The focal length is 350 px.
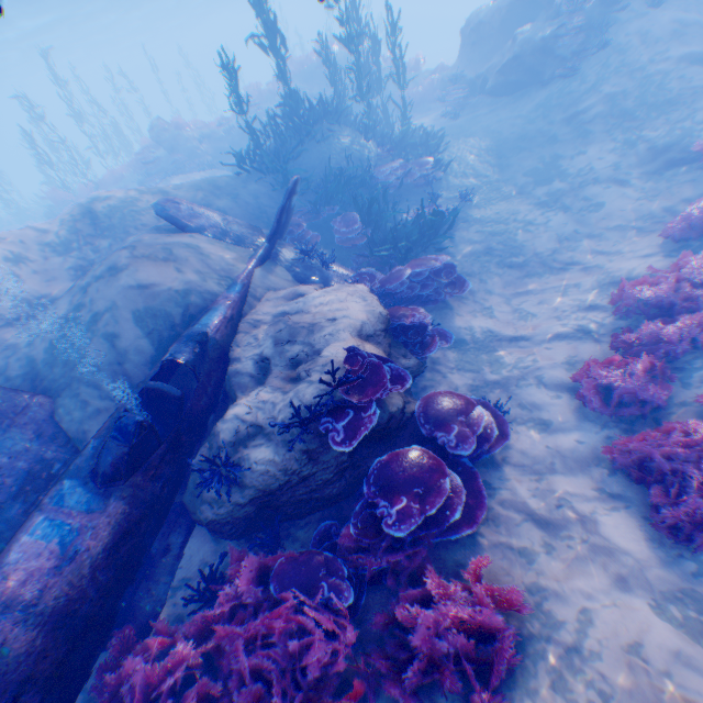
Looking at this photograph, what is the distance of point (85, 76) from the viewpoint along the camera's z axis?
220ft

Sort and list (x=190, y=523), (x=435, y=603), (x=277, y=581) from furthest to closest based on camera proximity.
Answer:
(x=190, y=523) → (x=277, y=581) → (x=435, y=603)

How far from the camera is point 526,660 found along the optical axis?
3.47 metres

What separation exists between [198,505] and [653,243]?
11092 millimetres

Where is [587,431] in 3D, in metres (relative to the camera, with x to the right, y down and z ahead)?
(3.81, 1.29, 5.69)

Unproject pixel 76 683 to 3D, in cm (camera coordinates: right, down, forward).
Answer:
(-286, 345, 365)

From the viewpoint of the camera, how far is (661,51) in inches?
439

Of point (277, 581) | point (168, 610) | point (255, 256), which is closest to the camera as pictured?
point (277, 581)

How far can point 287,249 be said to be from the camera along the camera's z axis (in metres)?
8.54

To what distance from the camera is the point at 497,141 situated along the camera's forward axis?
42.7 ft

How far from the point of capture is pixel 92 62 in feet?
186

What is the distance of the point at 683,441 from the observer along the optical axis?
4.56 metres

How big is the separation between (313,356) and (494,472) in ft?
11.0

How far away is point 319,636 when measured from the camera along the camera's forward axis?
3.56 metres

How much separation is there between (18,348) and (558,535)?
30.1 feet

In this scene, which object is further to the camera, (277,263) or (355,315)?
(277,263)

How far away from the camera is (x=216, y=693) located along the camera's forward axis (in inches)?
141

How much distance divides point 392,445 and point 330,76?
46.9 feet

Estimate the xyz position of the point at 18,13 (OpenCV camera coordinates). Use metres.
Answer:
(-26.97, -27.33, 28.44)

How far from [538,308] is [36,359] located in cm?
1032

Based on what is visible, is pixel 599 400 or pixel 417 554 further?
pixel 599 400

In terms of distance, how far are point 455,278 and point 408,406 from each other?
14.7 ft

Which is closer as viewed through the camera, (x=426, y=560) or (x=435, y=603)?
(x=435, y=603)
